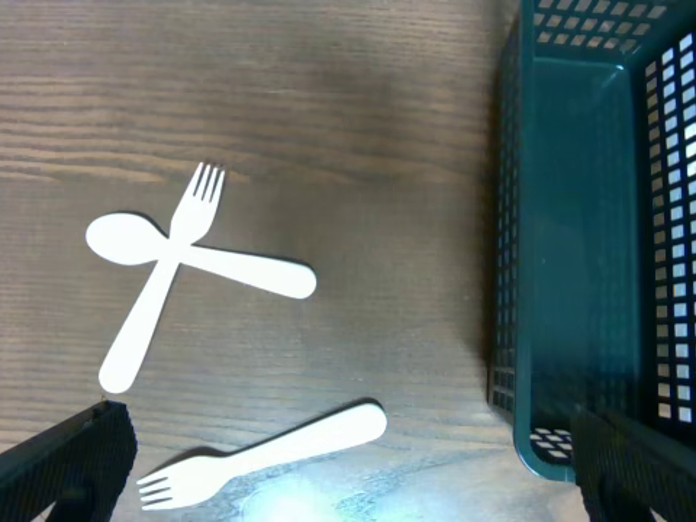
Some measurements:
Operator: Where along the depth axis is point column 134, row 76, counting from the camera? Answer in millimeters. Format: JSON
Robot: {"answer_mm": 345}
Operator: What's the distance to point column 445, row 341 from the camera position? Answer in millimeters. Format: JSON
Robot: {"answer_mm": 315}
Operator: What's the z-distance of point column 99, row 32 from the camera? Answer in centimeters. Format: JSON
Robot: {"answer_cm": 35.1}
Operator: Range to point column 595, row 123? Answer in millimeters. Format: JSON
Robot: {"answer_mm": 348}
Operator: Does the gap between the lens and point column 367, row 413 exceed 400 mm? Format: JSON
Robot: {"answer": false}
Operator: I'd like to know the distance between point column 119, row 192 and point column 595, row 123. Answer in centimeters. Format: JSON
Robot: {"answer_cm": 34.8}
